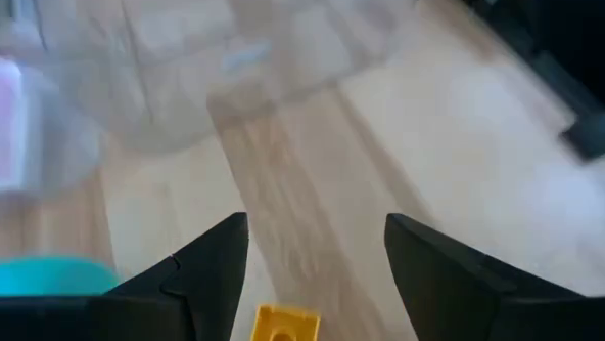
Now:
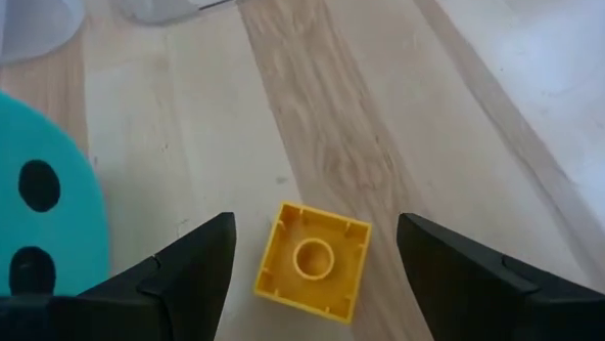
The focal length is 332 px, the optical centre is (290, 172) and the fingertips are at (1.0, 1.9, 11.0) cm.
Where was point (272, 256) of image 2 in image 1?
out of view
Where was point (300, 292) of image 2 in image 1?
out of view
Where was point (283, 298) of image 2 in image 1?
out of view
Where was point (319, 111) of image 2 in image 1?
[283, 219]
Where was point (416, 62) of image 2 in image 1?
[353, 175]
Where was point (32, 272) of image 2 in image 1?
out of view
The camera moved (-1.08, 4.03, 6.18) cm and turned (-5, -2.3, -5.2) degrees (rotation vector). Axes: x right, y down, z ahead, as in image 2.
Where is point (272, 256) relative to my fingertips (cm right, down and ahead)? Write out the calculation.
Match in image 1: out of view, so can't triangulate
Depth ≈ 12.3 cm
Right of the camera = (x − centre x) × depth / focal length = (272 − 290) × 12.3 / 332 = -0.7 cm
Down from the camera = (y − centre y) × depth / focal length = (256 − 172) × 12.3 / 332 = 3.1 cm
From the fingertips = (right, down, depth) − fingertips = (-0.7, 3.1, 12.3) − (1.0, 1.9, 11.0) = (-1.7, 1.2, 1.3) cm
Between the fingers? maybe
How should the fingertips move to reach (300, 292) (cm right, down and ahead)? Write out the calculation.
Match in image 1: out of view, so can't triangulate
Depth ≈ 12.1 cm
Right of the camera = (x − centre x) × depth / focal length = (300 − 290) × 12.1 / 332 = 0.4 cm
Down from the camera = (y − centre y) × depth / focal length = (292 − 172) × 12.1 / 332 = 4.4 cm
From the fingertips = (right, down, depth) − fingertips = (0.4, 4.4, 12.1) − (1.0, 1.9, 11.0) = (-0.6, 2.5, 1.1) cm
Between the fingers? no
